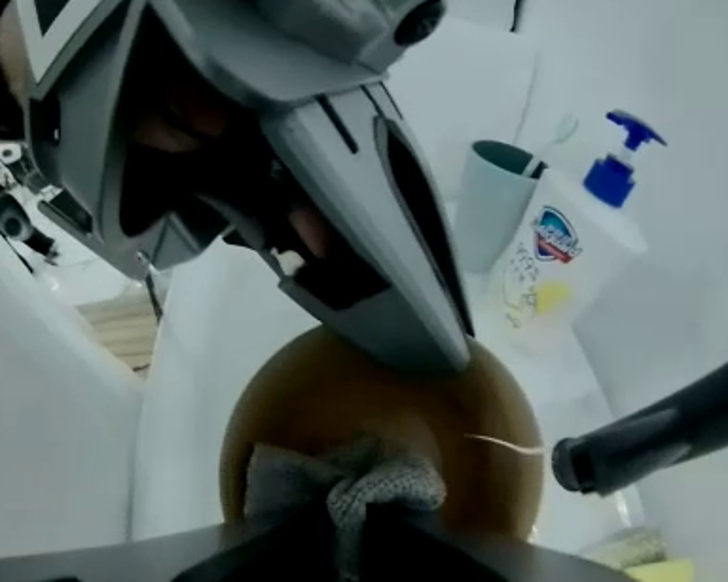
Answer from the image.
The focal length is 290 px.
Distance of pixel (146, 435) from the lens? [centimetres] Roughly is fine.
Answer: about 18 cm
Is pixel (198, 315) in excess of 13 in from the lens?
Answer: no
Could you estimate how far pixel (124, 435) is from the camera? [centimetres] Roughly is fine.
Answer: about 18 cm
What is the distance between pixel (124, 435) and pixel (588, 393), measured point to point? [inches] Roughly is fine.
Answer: about 17 in
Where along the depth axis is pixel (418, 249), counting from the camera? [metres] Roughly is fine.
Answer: about 0.10 m
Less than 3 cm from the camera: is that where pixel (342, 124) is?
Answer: no
